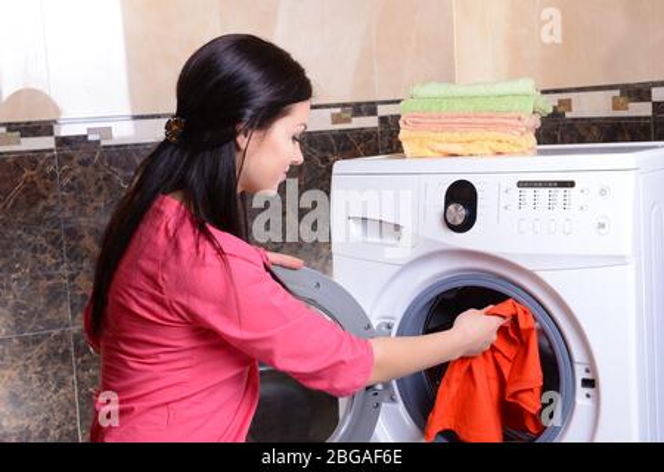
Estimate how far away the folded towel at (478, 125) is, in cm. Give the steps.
Edges: (399, 123), (540, 123)
Actual span ≈ 29.8 cm
Apparent span = 540 - 399 = 141 px
Focal length ≈ 840 px
Depth = focal length × actual span / apparent span = 840 × 29.8 / 141 = 177.5 cm
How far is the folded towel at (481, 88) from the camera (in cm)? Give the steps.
Edges: (410, 92), (536, 86)
Actual span ≈ 27.0 cm
Apparent span = √((536 - 410)² + (92 - 86)²) = 126 px
Depth = focal length × actual span / apparent span = 840 × 27.0 / 126 = 180.0 cm
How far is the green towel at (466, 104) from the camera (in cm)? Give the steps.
Edges: (401, 103), (550, 105)
Actual span ≈ 31.5 cm
Apparent span = √((550 - 401)² + (105 - 103)²) = 149 px
Depth = focal length × actual span / apparent span = 840 × 31.5 / 149 = 177.6 cm
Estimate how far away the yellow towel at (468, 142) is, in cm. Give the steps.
Edges: (400, 143), (536, 146)
Actual span ≈ 28.8 cm
Apparent span = √((536 - 400)² + (146 - 143)²) = 136 px
Depth = focal length × actual span / apparent span = 840 × 28.8 / 136 = 177.9 cm
